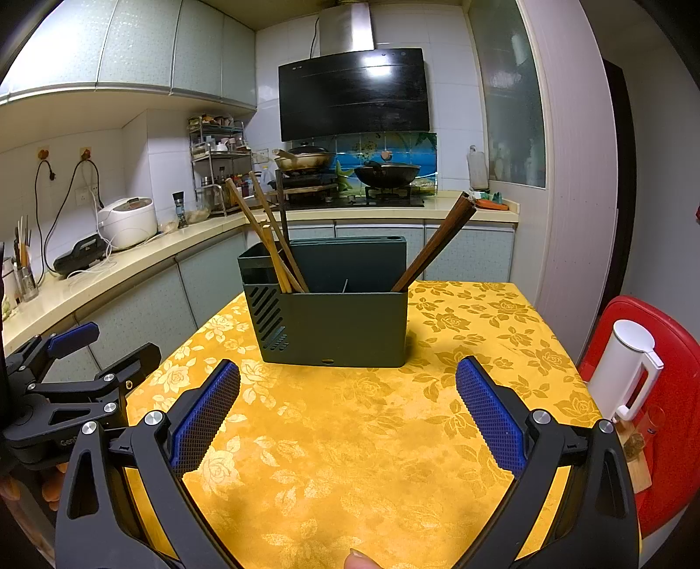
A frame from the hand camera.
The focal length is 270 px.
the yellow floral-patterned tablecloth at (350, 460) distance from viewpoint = 9.0 inches.
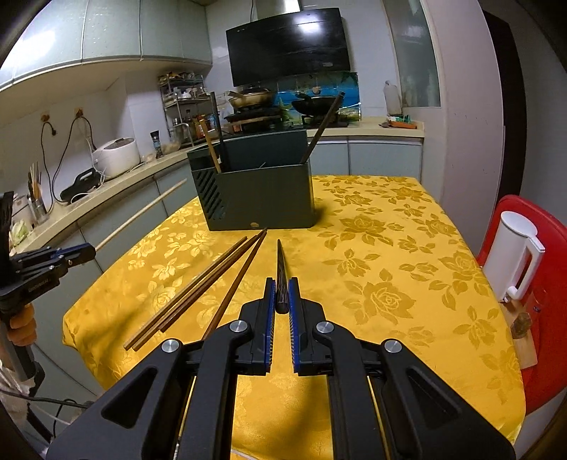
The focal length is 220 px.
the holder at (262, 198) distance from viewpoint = 14.5 inches.
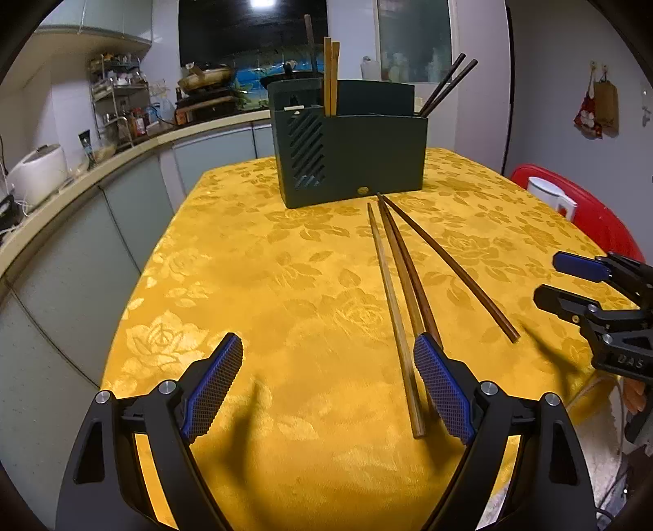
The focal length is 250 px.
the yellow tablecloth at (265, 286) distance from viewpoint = 8.1 inches.
